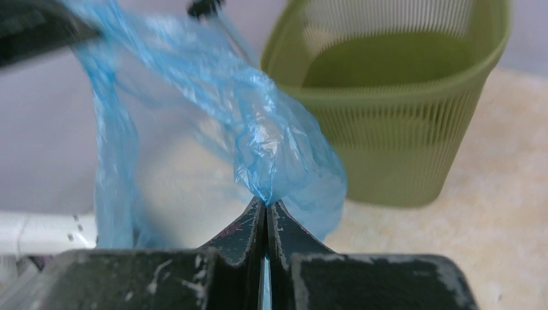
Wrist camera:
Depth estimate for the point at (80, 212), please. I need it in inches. 29.7 in
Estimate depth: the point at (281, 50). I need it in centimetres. 36.8 cm
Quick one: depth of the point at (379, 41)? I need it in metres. 0.453 m
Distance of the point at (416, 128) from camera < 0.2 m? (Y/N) N
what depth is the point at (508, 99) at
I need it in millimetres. 512 mm
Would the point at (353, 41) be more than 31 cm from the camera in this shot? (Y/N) Y
